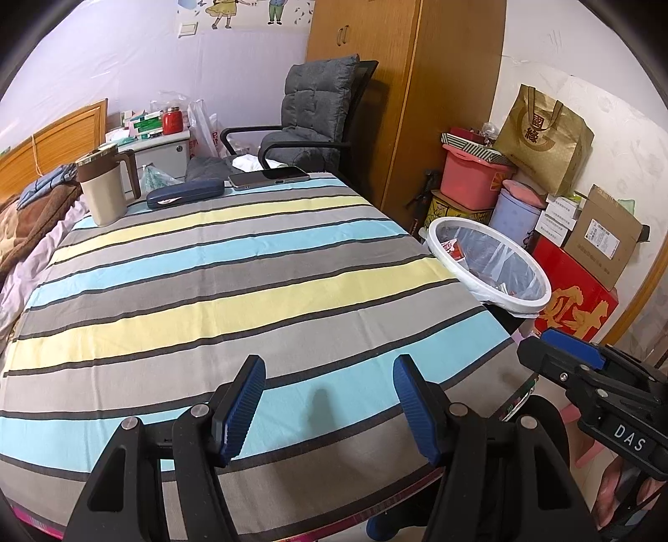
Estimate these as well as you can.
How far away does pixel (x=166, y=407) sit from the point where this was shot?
The distance between the camera and pixel (x=166, y=407) comes out to 138 mm.
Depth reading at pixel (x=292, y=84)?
From where the picture was taken, pixel (x=292, y=84) is about 682 mm away.
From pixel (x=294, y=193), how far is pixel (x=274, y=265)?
From pixel (x=294, y=193) to pixel (x=274, y=265) it is 217 mm.
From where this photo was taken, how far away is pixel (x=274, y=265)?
In this image, the depth of pixel (x=274, y=265) is roughly 272 mm.
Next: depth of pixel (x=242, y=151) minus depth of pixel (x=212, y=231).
Behind pixel (x=212, y=231), at a greater camera distance, sits pixel (x=242, y=151), by 738 mm.
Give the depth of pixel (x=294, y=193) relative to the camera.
Pixel (x=294, y=193) has a depth from the camera of 431 mm.
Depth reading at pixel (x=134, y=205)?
From where the picture was taken, pixel (x=134, y=205) is about 358 mm away.
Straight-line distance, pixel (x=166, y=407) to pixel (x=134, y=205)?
Pixel (x=134, y=205) lies at a distance from pixel (x=166, y=407) of about 416 mm.
